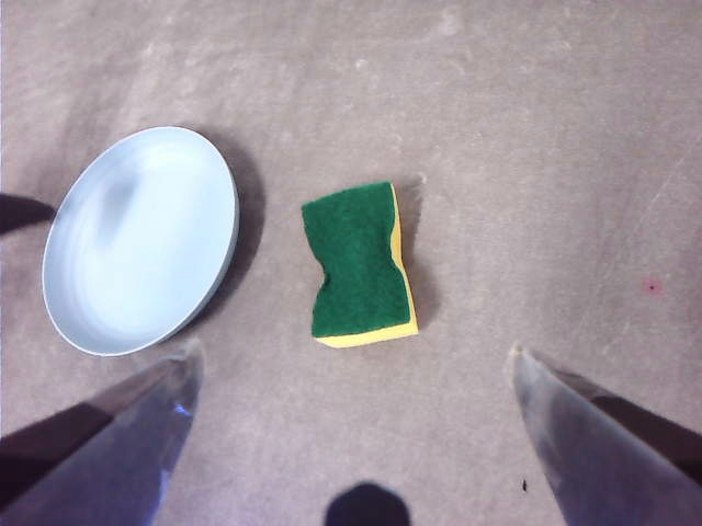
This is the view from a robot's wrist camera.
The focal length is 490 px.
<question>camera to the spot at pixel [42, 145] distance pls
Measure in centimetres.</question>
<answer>Close to 53.8cm.</answer>
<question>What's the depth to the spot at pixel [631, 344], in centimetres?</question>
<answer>I'd estimate 27.7cm.</answer>
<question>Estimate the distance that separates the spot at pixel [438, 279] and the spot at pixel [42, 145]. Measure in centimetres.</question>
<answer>It comes to 46.9cm.</answer>
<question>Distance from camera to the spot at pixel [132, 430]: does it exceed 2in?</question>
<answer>Yes</answer>
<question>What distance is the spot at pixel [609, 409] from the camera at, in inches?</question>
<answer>Somewhere near 3.8in.</answer>
